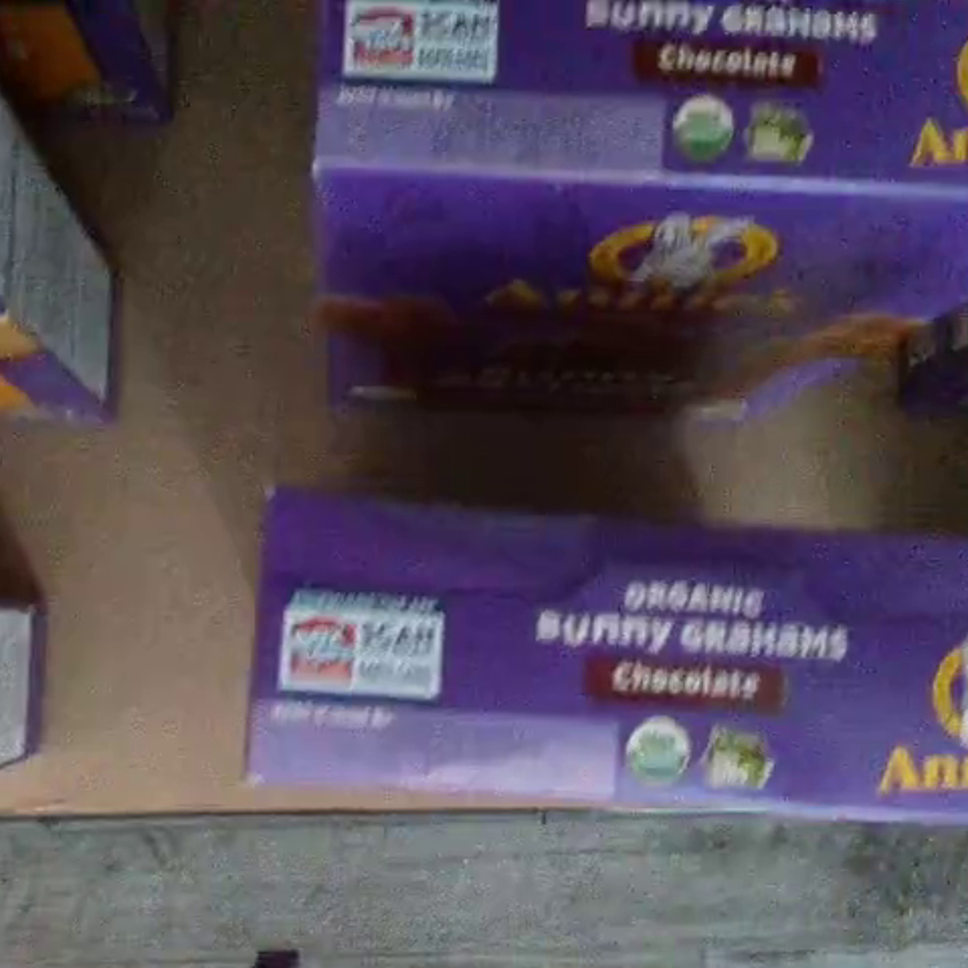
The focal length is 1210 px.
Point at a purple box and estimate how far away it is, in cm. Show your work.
Pixel: (574, 659)
Opposite edges: (637, 807), (657, 527)
Size in pixels = sqrt((657 - 637)^2 + (807 - 527)^2) = 281 px
Physical size: about 4.3 cm
Distance = focal length * physical size / size in pixels = 1210 * 4.3 / 281 = 18.5 cm
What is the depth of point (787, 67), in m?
0.200
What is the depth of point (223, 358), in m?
0.396
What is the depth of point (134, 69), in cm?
36.1
